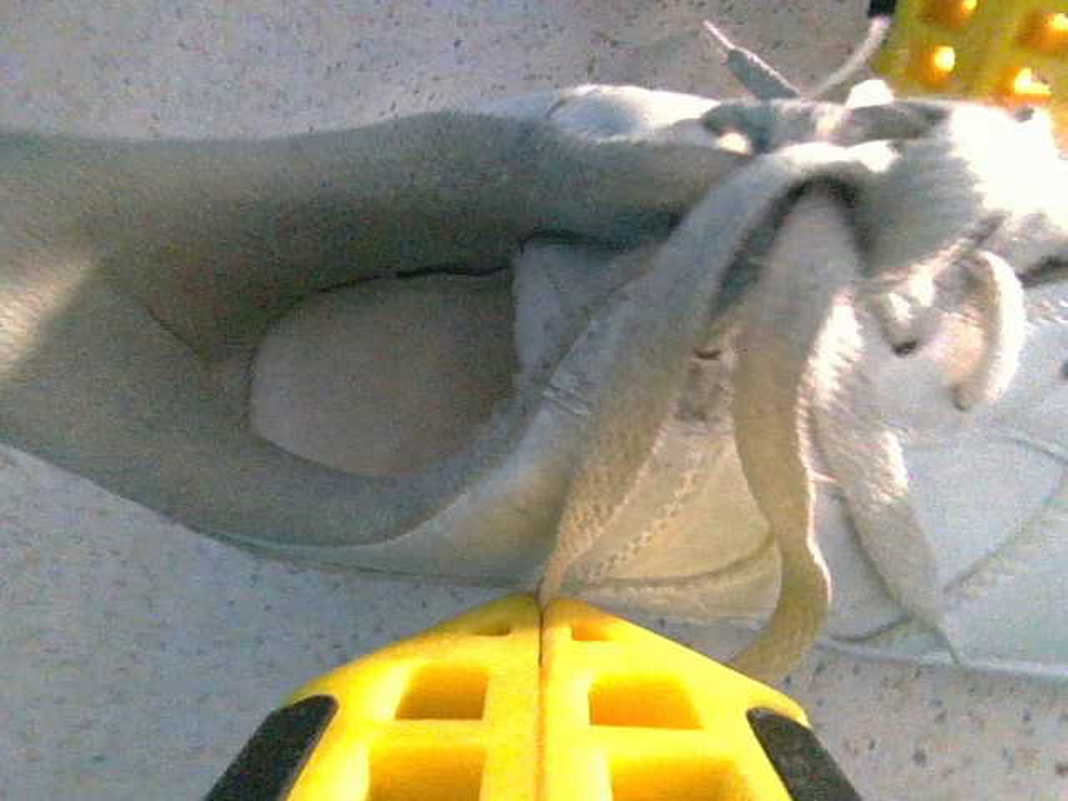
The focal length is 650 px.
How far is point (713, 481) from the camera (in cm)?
8.3
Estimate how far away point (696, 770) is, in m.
0.058
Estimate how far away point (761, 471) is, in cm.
7.4
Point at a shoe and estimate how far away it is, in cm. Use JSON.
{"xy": [776, 307], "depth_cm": 6.4}
